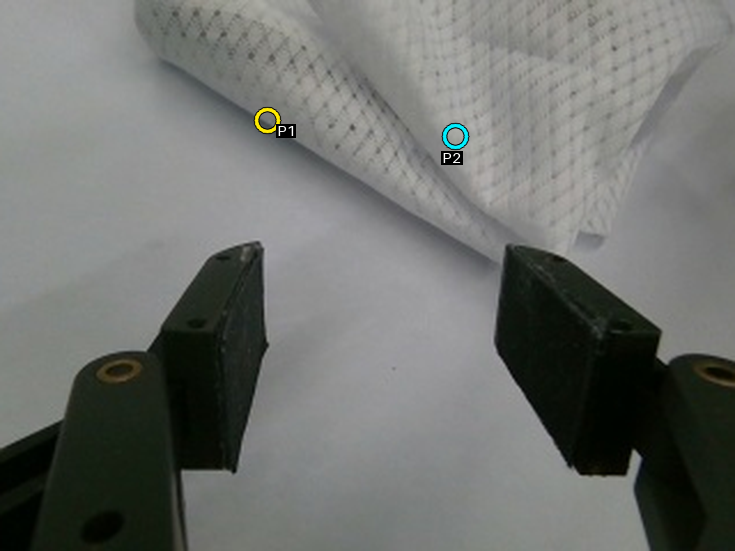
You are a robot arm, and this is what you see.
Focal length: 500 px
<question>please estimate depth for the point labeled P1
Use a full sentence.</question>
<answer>Measured from the camera, the point labeled P1 is 17.3 centimetres away.</answer>
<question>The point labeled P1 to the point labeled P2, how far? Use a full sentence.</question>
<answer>The point labeled P1 and the point labeled P2 are 6.5 centimetres apart.</answer>
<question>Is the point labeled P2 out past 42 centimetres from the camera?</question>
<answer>No</answer>
